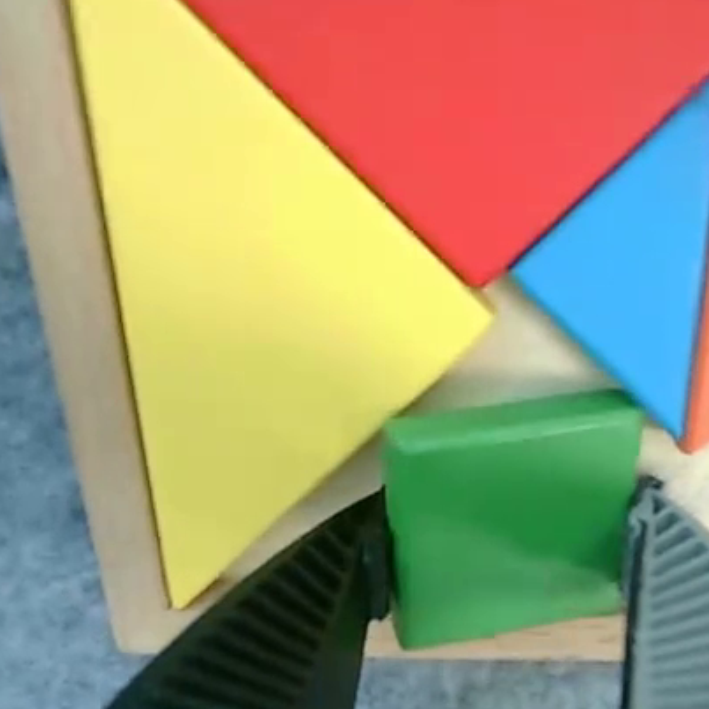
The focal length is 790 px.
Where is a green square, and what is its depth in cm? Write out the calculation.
Position in the image: (511, 477)
Opposite edges: (391, 534), (628, 503)
Size in pixels = sqrt((628 - 391)^2 + (534 - 503)^2) = 239 px
Physical size ≈ 3.4 cm
Distance from the camera = focal length * physical size / size in pixels = 790 * 3.4 / 239 = 11.2 cm
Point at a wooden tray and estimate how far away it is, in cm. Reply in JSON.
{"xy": [41, 294], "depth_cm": 10.1}
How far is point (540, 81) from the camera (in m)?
0.088
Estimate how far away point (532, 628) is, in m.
0.122
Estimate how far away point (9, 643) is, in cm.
13.6
